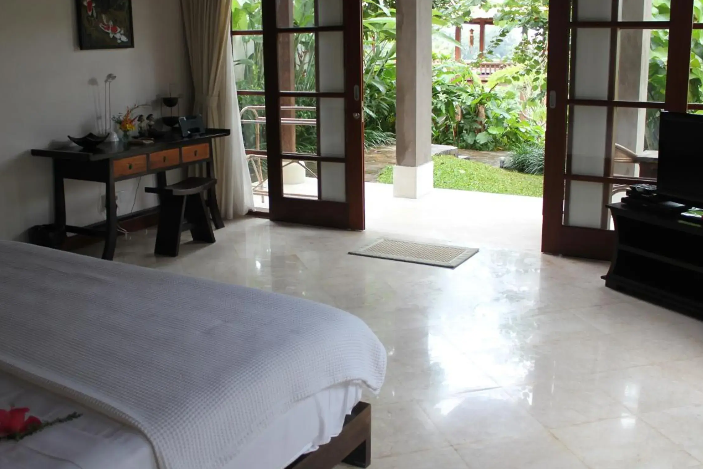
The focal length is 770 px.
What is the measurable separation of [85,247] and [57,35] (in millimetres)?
1469

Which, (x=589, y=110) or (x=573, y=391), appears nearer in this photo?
(x=573, y=391)

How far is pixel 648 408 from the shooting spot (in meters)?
3.11

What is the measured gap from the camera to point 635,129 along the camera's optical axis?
4777 millimetres

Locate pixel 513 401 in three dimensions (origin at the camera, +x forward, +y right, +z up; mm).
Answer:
(3180, 662, -680)

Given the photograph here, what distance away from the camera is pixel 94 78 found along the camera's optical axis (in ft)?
17.7

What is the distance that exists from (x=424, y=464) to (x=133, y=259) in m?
3.13

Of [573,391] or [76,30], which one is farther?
[76,30]

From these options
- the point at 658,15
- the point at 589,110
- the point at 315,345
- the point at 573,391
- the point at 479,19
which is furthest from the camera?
the point at 479,19

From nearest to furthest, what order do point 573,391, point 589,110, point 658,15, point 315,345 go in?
point 315,345, point 573,391, point 589,110, point 658,15

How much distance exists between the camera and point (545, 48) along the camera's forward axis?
8.91 m

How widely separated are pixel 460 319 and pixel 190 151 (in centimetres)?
257

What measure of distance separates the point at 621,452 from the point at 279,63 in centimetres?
405

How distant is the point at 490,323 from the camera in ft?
13.2

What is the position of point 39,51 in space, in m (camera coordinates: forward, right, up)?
(4.98, -2.04, 1.19)

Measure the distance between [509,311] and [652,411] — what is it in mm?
1193

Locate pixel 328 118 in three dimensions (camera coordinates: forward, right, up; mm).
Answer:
(5883, -175, 885)

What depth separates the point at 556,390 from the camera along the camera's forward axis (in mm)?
3272

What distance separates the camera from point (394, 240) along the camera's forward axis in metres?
5.60

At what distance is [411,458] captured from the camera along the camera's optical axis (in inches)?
109

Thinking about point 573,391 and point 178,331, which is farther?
point 573,391

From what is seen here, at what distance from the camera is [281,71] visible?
594 cm

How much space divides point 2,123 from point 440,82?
5.76m
